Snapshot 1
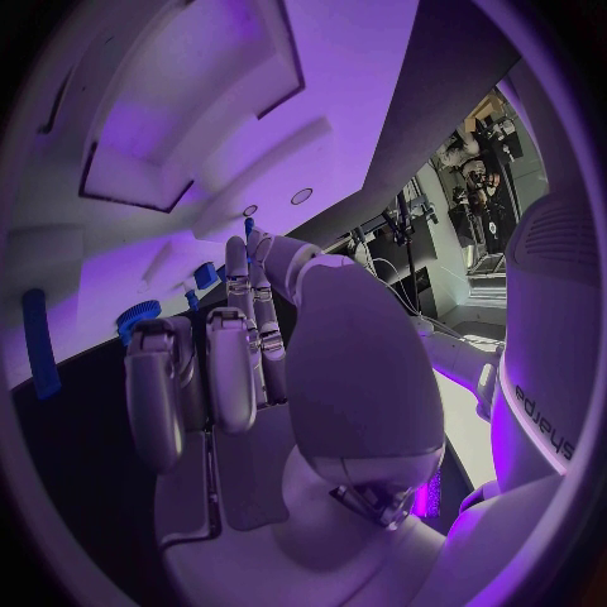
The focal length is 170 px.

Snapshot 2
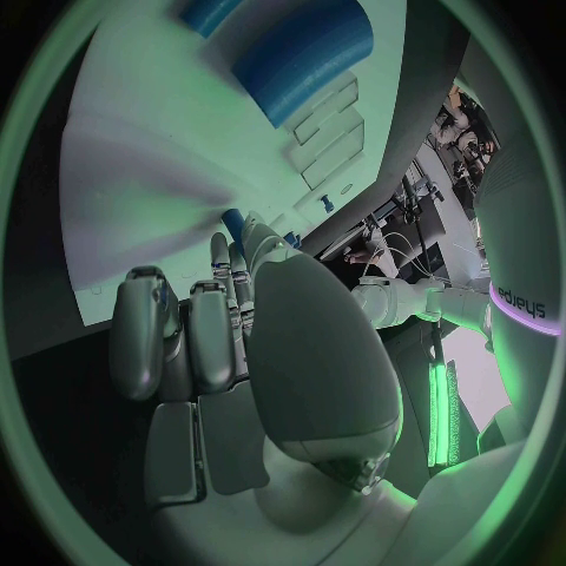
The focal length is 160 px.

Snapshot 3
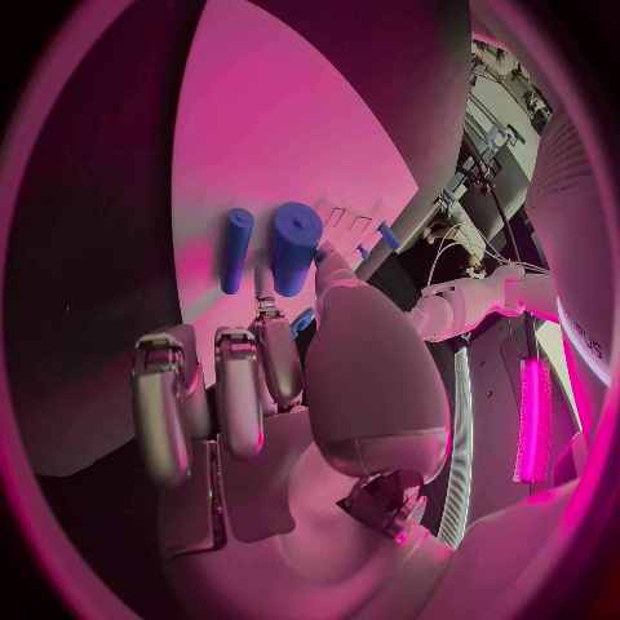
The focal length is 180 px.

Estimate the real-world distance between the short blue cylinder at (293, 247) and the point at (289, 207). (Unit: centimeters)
2.4 cm.
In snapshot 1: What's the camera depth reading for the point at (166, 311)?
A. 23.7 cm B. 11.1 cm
A.
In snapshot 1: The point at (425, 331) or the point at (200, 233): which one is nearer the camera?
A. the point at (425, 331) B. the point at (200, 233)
B.
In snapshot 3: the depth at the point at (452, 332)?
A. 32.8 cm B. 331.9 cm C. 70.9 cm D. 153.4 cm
A.
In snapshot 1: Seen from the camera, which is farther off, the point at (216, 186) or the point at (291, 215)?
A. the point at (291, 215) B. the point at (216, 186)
A.
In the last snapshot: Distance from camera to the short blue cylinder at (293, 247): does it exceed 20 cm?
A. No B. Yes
A.
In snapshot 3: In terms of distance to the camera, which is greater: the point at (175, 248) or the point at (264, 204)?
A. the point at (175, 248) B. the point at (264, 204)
B.
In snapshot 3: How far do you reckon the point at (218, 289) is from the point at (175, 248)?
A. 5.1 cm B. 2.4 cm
A.
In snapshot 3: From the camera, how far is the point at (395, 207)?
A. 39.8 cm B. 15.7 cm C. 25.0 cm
C.
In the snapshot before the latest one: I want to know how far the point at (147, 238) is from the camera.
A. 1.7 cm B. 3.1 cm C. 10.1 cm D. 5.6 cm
C.
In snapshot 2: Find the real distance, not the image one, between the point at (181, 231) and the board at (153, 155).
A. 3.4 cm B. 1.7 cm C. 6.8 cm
C.
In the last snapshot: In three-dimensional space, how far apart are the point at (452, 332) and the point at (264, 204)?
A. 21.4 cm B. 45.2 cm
B.
